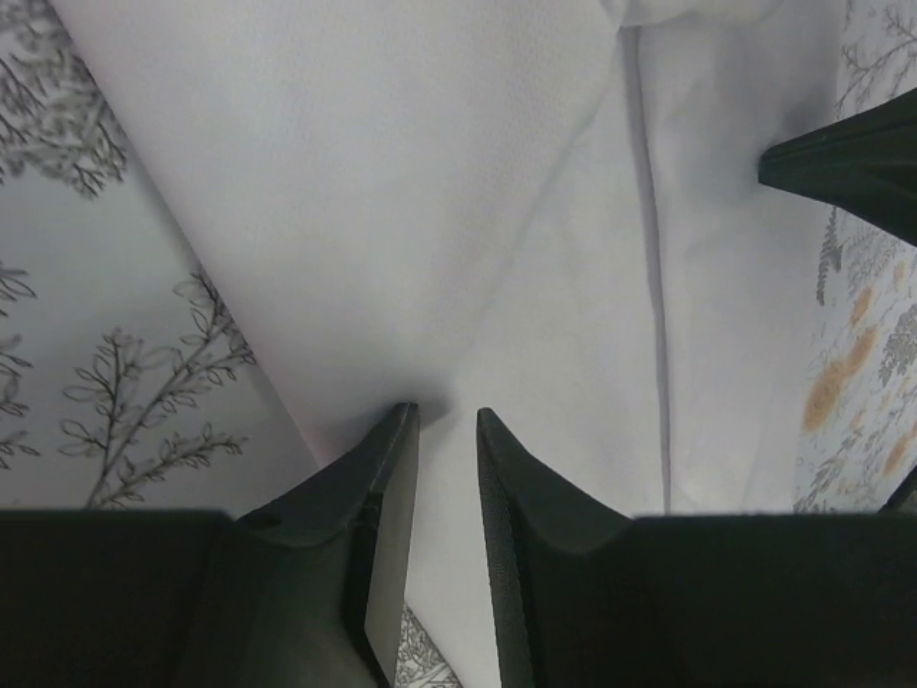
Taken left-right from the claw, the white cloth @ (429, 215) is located 3 millimetres to the left.
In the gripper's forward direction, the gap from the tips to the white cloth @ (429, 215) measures 27 millimetres.
